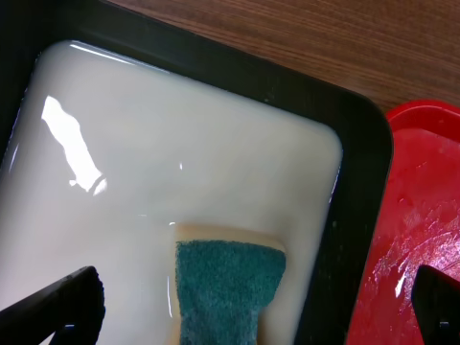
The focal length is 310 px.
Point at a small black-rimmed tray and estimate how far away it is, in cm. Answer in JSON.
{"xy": [10, 29], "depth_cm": 13.3}
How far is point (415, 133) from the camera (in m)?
0.198
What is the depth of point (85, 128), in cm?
15.9
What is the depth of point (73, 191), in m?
0.157
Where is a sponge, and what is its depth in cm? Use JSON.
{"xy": [229, 259], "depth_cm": 14.3}
